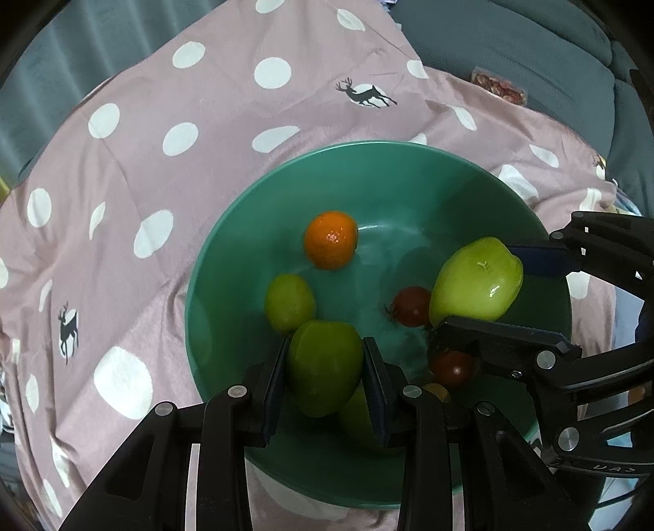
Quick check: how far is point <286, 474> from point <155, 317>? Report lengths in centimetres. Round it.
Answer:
About 16 cm.
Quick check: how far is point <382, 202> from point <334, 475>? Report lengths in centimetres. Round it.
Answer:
About 18 cm.
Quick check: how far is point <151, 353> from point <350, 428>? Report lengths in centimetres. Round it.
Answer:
About 17 cm.
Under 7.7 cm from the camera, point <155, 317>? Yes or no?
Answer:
No.
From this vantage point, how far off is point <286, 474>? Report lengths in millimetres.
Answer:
About 76 mm.
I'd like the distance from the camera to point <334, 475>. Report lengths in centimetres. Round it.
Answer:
About 8 cm.
